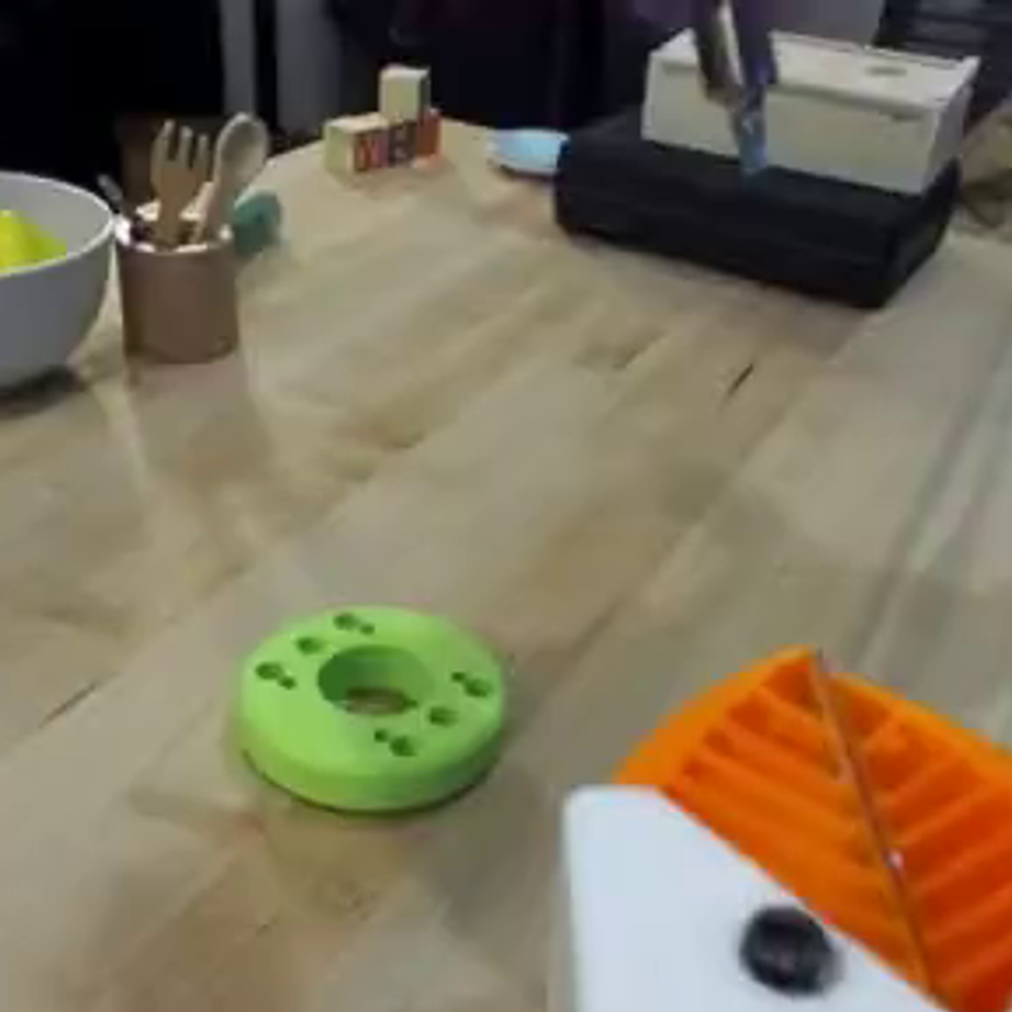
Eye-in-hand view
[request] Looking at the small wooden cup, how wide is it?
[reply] 2.2 in
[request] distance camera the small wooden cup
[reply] 24.6 in
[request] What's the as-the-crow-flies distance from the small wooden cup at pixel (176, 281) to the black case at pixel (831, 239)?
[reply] 15.3 in
